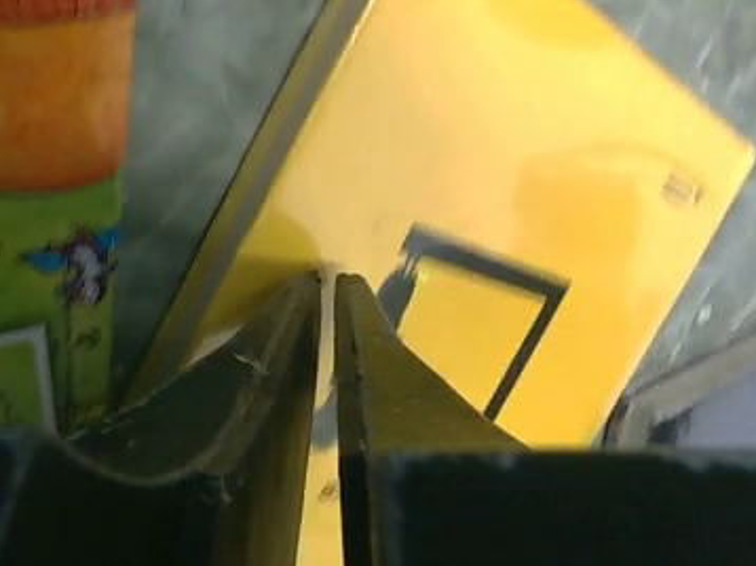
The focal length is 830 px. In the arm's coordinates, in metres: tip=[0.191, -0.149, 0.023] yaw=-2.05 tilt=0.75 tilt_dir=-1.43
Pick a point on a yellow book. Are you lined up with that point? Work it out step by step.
Yellow book: pixel (469, 144)
Going straight down, the gripper lands at: (267, 247)
Gap right in the image ≈ 0.038 m
Gap up in the image ≈ 0.018 m
Image right, in the arm's axes = (cos(yaw), sin(yaw)) = (cos(-2.05), sin(-2.05)) = (-0.461, -0.887)
Image up, in the arm's axes = (-sin(yaw), cos(yaw)) = (0.887, -0.461)
Move = gap right * image right + gap up * image up = 0.038 * (-0.461, -0.887) + 0.018 * (0.887, -0.461) = (-0.002, -0.042) m
Goal = tip + move = (0.191, -0.149) + (-0.002, -0.042) = (0.189, -0.191) m
Distance to move = sqrt((-0.002)^2 + (-0.042)^2) = 0.042 m
Lined up (within 0.02 m)? 0.042 >= 0.02, so no
